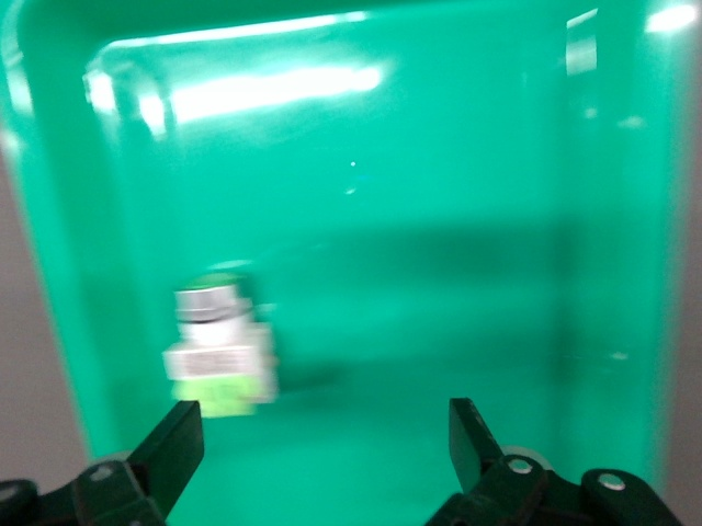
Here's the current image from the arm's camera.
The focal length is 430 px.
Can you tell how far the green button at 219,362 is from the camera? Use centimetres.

about 19.2cm

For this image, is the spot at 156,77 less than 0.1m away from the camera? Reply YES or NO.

NO

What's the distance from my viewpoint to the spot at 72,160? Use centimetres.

about 18.9cm

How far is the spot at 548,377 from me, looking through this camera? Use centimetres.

about 21.7cm

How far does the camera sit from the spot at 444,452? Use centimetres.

about 23.1cm

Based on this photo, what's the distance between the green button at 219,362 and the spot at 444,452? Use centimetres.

about 13.0cm

